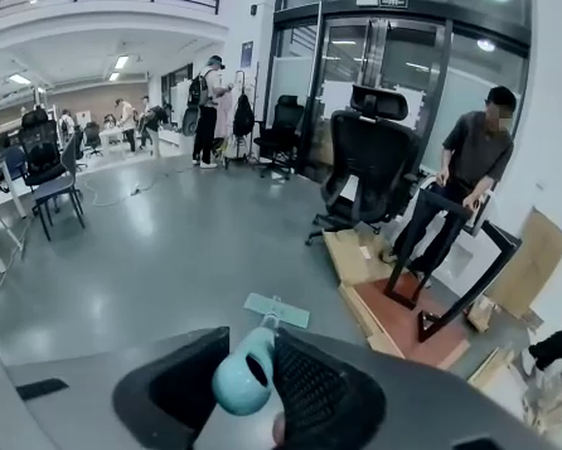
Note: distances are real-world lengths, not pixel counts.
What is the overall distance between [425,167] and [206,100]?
2.873 metres

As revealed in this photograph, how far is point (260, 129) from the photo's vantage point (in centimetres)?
280.4

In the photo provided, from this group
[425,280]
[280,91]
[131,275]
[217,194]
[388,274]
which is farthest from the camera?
[280,91]

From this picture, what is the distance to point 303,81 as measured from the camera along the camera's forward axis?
8.072ft

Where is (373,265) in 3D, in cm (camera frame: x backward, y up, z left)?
(-136.0, -29.6, -69.9)

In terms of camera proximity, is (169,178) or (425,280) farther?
(169,178)

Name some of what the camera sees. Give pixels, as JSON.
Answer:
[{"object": "person", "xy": [471, 156]}]

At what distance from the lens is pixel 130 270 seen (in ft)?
3.271

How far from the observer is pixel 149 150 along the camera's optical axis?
3.201 metres

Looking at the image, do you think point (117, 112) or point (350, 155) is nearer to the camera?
point (350, 155)

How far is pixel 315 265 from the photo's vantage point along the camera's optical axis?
1.357m

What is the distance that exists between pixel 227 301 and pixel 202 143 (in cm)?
250.5

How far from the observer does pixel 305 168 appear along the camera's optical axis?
2990mm

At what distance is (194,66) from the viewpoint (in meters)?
2.929

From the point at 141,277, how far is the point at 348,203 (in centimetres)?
141.0

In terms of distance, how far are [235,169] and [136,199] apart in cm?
151.4

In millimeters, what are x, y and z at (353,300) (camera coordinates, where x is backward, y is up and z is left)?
(-1098, -458, -451)

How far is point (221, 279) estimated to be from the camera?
3.631 ft
